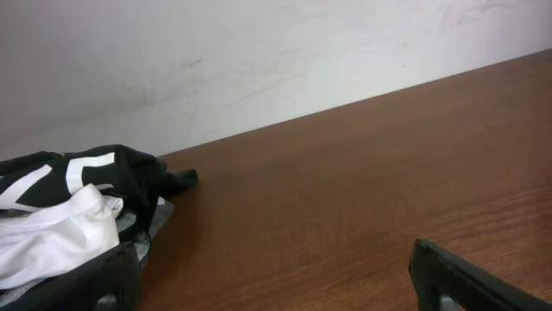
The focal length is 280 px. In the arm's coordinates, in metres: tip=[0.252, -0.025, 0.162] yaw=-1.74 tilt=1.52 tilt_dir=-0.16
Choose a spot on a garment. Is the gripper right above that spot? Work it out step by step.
Garment: pixel (53, 238)
Going straight down, the gripper lands: below the image
Error right in the image ≈ -0.212 m
Error up in the image ≈ 0.108 m
Image right, in the arm's axes = (cos(yaw), sin(yaw)) = (cos(-1.74), sin(-1.74)) = (-0.168, -0.986)
Image up, in the arm's axes = (-sin(yaw), cos(yaw)) = (0.986, -0.168)
Move = error right × image right + error up × image up = -0.212 × (-0.168, -0.986) + 0.108 × (0.986, -0.168) = (0.142, 0.191) m
New position = tip + move = (0.252, -0.025) + (0.142, 0.191) = (0.394, 0.166) m
Distance to move = √(0.142² + 0.191²) = 0.238 m
Lined up (within 0.02 m)? 0.238 ≥ 0.02, so no
